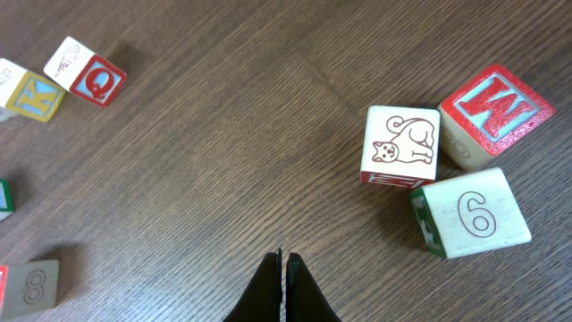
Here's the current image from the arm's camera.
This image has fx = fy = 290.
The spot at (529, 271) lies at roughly 12.7 cm from the camera.
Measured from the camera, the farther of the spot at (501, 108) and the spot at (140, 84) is the spot at (140, 84).
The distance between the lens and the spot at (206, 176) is 17.5 cm.
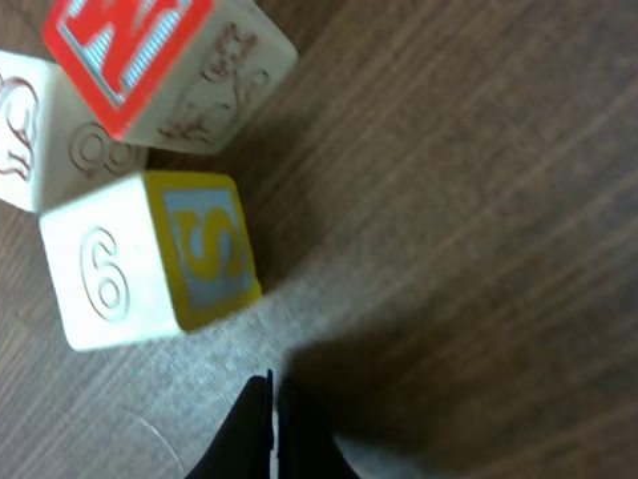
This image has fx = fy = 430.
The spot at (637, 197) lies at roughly 7.2 cm from the camera.
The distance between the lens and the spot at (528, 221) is 7.7 cm.
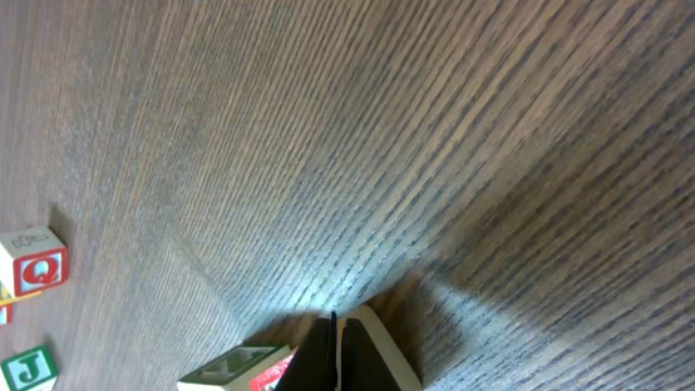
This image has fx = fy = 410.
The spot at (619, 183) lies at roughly 8.3 cm from the camera.
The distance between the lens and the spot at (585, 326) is 9.2 cm.
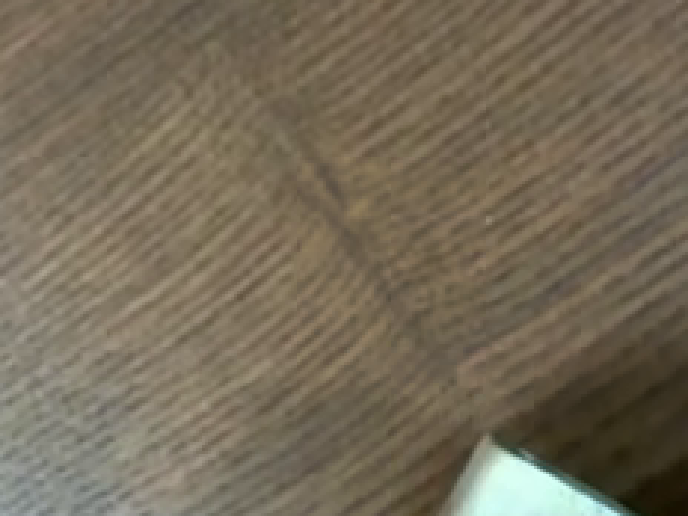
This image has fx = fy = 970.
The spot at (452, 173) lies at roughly 12.9 cm from the camera.
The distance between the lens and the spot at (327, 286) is 12.9 cm.
